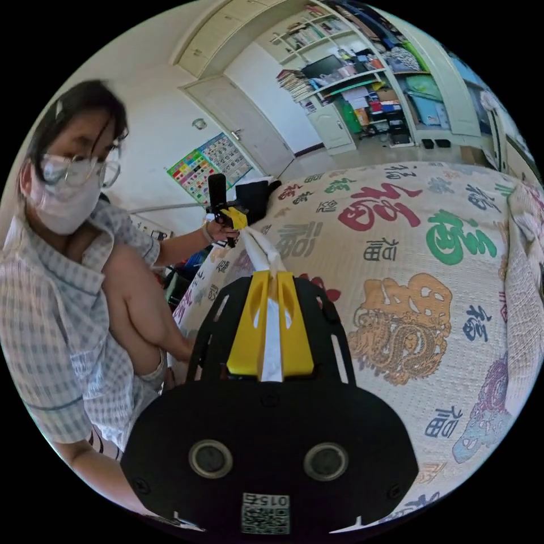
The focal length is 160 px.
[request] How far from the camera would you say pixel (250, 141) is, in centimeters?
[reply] about 209.0 cm
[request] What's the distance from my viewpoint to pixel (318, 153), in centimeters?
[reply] about 226.6 cm
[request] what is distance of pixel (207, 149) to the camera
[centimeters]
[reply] about 170.2 cm
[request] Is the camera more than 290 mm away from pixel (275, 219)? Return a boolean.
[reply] true
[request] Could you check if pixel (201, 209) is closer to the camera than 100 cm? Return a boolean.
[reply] false
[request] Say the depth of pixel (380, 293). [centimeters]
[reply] about 26.6 cm
